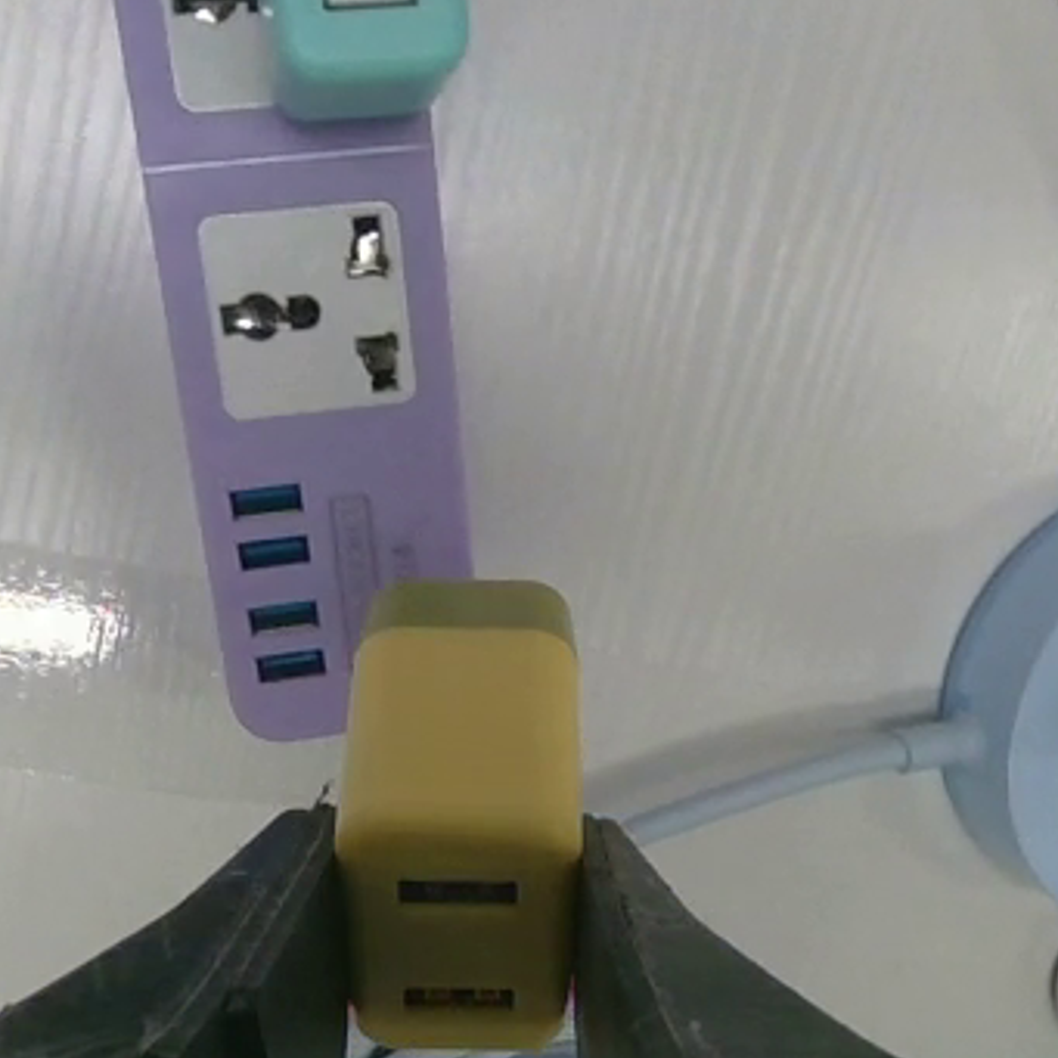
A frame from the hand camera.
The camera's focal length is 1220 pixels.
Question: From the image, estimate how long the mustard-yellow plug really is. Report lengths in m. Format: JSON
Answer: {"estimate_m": 0.055}

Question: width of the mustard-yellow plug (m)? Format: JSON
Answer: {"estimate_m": 0.024}

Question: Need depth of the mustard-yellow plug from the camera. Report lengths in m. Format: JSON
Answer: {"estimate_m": 0.131}

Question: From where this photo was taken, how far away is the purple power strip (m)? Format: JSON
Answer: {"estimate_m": 0.210}

